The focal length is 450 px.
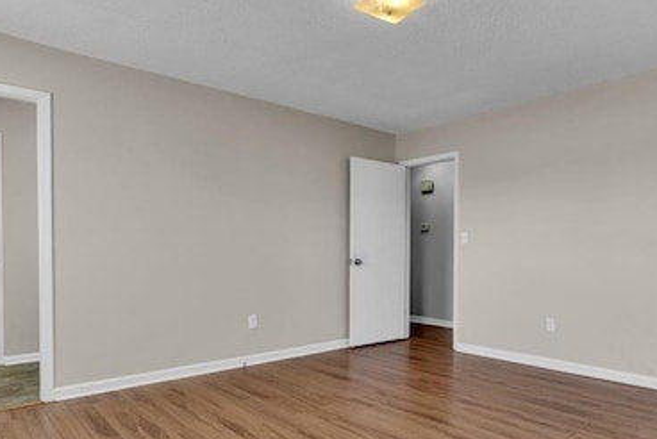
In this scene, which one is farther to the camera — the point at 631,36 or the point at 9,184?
the point at 9,184

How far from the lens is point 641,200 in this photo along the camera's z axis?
3.17m

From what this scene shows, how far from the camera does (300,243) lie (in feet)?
15.4

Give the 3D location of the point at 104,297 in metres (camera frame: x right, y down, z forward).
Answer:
(-1.62, 0.60, 3.70)

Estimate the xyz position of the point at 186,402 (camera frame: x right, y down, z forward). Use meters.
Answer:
(-0.95, 1.29, 3.28)

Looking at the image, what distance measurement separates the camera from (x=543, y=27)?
2.70 m

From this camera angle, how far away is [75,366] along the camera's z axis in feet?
11.6

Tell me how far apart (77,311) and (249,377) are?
52.3 inches

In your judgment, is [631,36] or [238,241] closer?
[631,36]

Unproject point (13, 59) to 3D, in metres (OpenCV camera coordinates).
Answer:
(-2.02, -1.04, 3.50)

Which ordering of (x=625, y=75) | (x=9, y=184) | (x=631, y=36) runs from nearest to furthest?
(x=631, y=36)
(x=625, y=75)
(x=9, y=184)

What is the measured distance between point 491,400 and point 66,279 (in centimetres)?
315

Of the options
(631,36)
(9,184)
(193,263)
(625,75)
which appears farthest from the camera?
(9,184)

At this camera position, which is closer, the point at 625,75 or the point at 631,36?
the point at 631,36

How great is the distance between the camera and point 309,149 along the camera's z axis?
479 cm

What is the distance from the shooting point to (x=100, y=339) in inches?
144

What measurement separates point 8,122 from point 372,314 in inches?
156

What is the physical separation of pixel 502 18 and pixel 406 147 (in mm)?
2743

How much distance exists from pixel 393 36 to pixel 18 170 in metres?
3.93

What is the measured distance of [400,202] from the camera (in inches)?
209

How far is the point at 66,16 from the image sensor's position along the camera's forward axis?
3139 millimetres

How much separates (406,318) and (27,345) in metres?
3.80

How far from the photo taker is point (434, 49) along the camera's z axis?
3.14 meters
